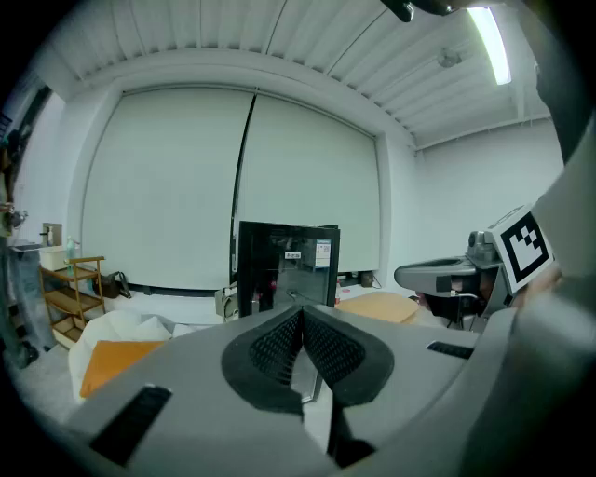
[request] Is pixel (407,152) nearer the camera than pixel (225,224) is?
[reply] No.
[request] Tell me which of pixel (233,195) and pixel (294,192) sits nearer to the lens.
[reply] Pixel (233,195).
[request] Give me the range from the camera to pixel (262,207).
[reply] 4.0 feet.
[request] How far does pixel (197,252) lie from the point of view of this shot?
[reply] 3.3 feet.
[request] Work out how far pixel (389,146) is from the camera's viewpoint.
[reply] 5.2 feet.
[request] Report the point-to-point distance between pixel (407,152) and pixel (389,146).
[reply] 1.9 feet.
